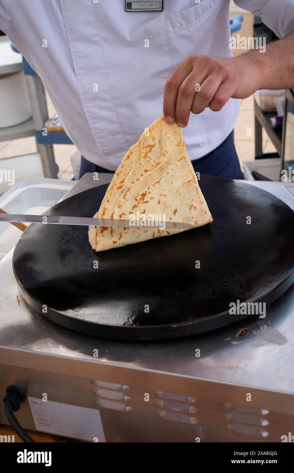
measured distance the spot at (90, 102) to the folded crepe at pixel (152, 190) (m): 0.241
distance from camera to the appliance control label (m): 0.840
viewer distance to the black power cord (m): 0.826
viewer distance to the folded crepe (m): 0.918
